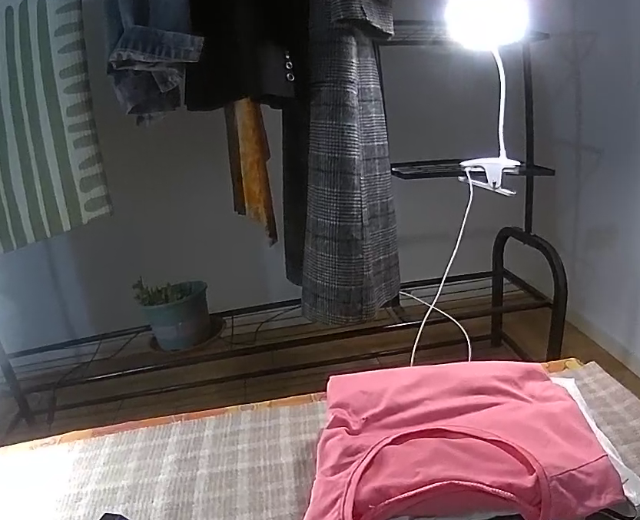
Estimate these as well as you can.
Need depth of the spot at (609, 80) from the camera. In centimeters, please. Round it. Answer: 116
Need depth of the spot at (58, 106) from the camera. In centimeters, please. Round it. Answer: 82
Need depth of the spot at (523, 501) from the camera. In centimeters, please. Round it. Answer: 31
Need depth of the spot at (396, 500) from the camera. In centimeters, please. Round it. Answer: 32
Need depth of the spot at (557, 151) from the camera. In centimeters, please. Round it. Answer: 145
